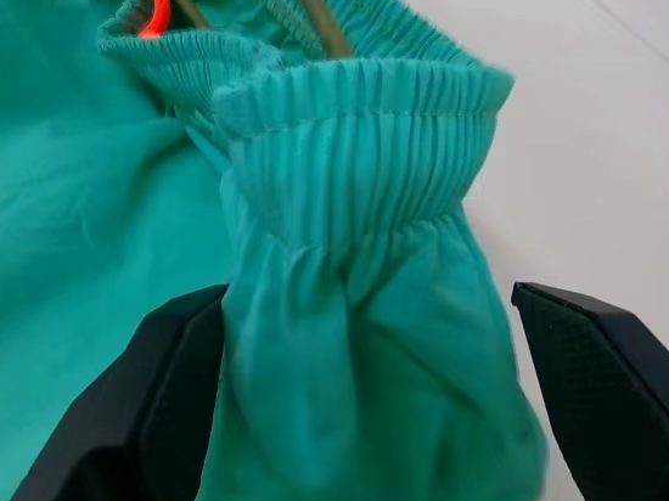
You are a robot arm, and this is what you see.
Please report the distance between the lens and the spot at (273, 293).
8.2 cm.
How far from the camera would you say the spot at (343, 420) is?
8.5 cm.
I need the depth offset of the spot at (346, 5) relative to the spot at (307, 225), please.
4.2 cm.
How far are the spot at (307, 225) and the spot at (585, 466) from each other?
6.1 cm.
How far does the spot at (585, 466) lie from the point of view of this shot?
7.9 cm.
